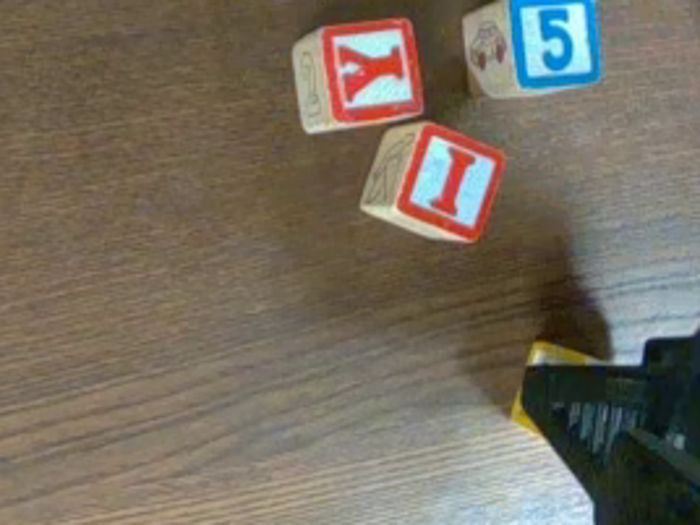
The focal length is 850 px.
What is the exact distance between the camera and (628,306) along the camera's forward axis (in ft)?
1.093

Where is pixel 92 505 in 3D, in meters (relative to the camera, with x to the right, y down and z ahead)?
(-0.083, 0.079, 0.272)

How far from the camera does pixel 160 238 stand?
10.78 inches

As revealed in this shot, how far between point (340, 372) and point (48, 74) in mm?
140

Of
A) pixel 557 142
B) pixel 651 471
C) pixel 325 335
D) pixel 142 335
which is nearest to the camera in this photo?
pixel 651 471

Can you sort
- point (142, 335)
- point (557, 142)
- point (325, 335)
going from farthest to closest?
1. point (557, 142)
2. point (325, 335)
3. point (142, 335)

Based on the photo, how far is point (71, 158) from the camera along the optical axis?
0.262m

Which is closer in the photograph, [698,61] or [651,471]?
[651,471]

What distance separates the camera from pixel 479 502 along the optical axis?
1.042 feet

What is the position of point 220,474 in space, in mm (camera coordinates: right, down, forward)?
(-44, 70, 285)

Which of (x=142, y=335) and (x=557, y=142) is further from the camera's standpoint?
(x=557, y=142)

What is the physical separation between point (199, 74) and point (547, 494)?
0.193 metres

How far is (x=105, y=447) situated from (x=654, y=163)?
222 mm

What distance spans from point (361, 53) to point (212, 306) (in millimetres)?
95

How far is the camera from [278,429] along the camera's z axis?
0.291 meters

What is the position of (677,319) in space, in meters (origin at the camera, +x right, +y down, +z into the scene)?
(0.118, 0.020, 0.341)

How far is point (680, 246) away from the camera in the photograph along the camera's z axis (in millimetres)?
339

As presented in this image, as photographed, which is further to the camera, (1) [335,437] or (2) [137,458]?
(1) [335,437]

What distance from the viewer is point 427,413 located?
0.309 m

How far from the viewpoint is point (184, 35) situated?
272 mm

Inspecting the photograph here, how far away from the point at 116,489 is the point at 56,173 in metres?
0.105

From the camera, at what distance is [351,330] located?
0.298 m

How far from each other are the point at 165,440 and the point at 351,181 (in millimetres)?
107
